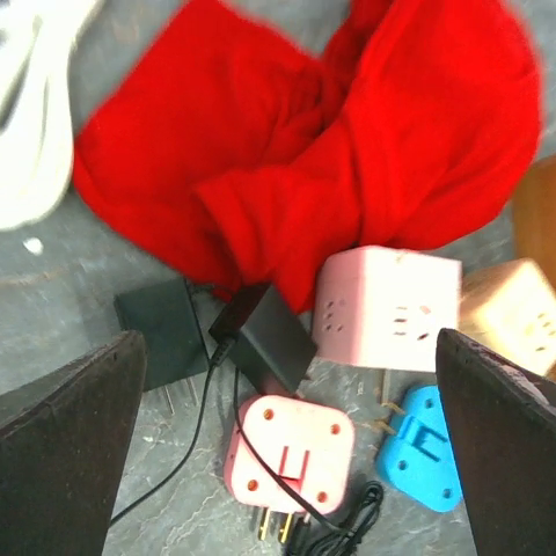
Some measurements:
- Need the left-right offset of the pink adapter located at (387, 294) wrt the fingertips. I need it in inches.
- 1.9 in to the right
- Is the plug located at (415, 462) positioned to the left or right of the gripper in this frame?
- right
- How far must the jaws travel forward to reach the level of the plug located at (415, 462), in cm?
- 2.1 cm
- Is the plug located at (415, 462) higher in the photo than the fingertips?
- no
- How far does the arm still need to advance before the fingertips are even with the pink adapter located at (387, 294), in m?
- 0.070 m
